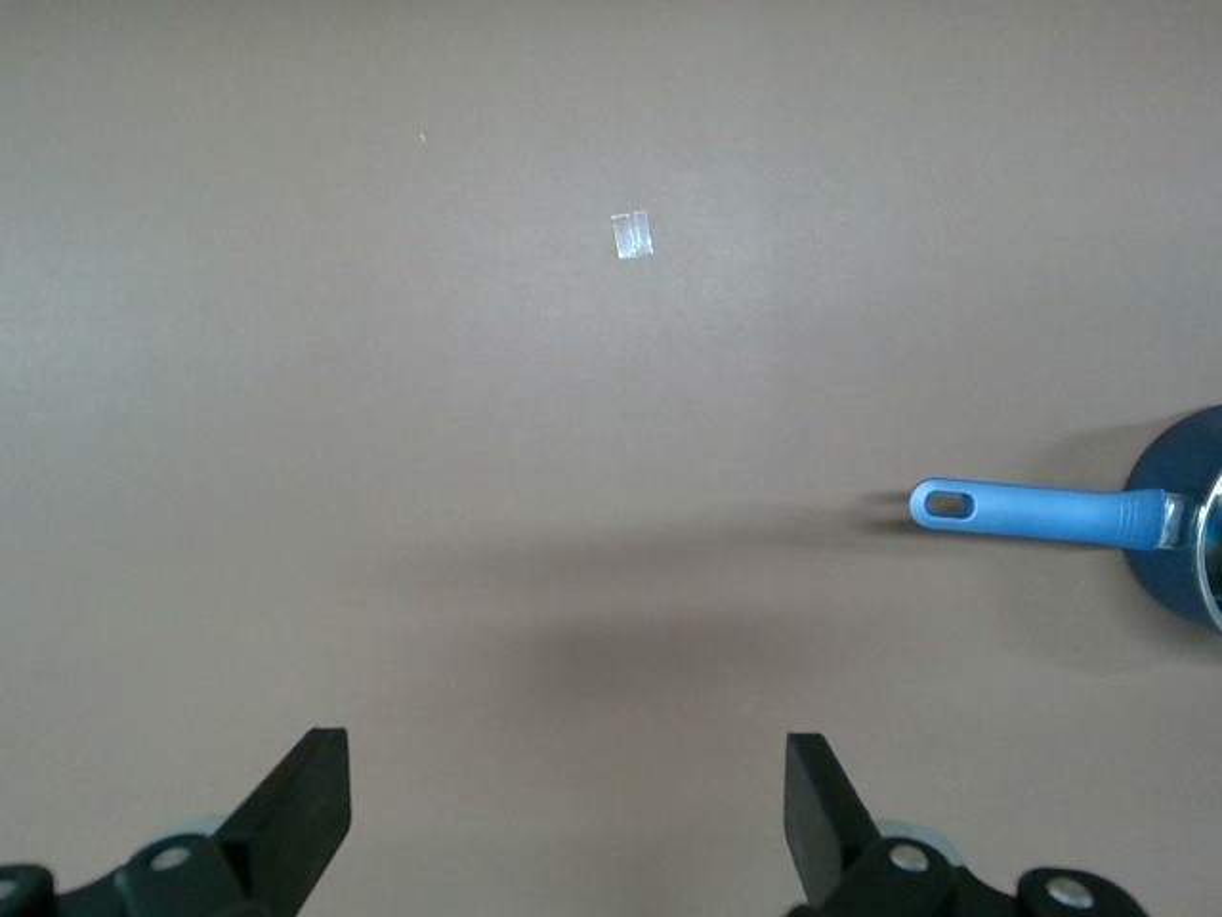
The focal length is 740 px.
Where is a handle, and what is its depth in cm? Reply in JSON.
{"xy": [982, 507], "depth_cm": 43.5}
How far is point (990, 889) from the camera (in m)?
0.10
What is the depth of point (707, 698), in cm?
55.4
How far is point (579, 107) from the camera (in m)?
0.49
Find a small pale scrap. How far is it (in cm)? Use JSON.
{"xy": [634, 243], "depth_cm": 50.5}
